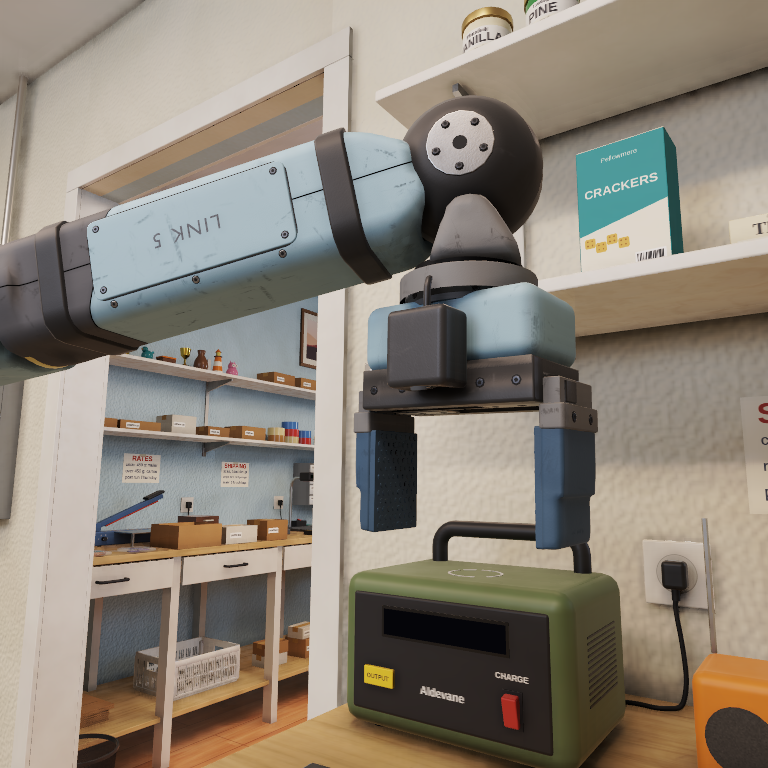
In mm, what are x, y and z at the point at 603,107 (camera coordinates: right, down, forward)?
(331, -417, 941)

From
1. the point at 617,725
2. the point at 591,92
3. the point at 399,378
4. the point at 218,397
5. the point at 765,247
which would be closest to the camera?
the point at 399,378

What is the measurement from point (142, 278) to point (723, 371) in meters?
0.78

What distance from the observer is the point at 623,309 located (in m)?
0.80

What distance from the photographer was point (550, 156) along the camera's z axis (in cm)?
102.9

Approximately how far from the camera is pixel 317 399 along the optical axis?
1.23m

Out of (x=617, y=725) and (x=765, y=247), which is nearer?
(x=765, y=247)

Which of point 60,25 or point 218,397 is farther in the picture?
point 218,397

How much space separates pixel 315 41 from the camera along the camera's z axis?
1398 mm

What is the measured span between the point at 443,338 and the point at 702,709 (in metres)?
0.53

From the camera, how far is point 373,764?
24.71 inches

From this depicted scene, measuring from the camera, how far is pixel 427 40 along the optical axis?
1213mm

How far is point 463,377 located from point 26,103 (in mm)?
2563

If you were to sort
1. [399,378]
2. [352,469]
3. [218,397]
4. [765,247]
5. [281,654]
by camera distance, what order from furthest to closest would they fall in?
[218,397]
[281,654]
[352,469]
[765,247]
[399,378]

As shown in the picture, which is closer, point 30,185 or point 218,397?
point 30,185

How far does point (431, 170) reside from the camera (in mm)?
297

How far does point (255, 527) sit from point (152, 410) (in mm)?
899

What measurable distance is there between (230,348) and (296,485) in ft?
3.39

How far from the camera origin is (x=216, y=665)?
3.19 m

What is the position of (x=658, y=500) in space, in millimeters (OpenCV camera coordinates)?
(380, 161, 864)

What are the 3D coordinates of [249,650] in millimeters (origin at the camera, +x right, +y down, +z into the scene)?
(-789, 1563, 3662)

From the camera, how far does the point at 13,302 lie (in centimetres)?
34.2

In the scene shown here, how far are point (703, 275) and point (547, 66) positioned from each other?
15.08 inches
